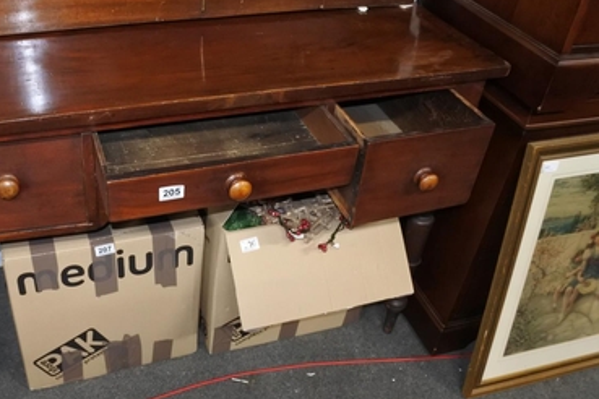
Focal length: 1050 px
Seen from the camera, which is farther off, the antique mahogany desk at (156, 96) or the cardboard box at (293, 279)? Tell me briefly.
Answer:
The cardboard box, by depth.
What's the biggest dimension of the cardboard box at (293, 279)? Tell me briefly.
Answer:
It measures roughly 0.46 metres.
